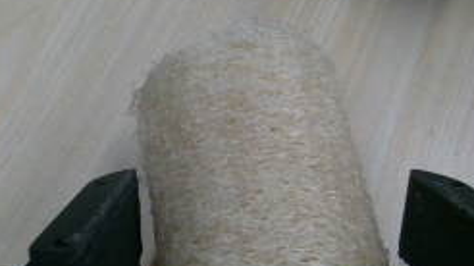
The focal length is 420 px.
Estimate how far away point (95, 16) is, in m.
0.147
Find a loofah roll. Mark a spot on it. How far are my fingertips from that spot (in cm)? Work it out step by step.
Where the fingertips would meet: at (270, 199), depth ≈ 11.4 cm
Loofah roll: at (264, 230), depth ≈ 7.2 cm
Ahead = object depth − fingertip depth = 7.2 − 11.4 = -4.2 cm
Right of the fingertips ≈ -0.4 cm
Down from the fingertips ≈ 0.3 cm
Distance = √(ahead² + right² + down²) = √((-4.2)² + (-0.4)² + 0.3²) = 4.2 cm
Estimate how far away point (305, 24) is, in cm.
14.9
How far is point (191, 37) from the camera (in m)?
0.145
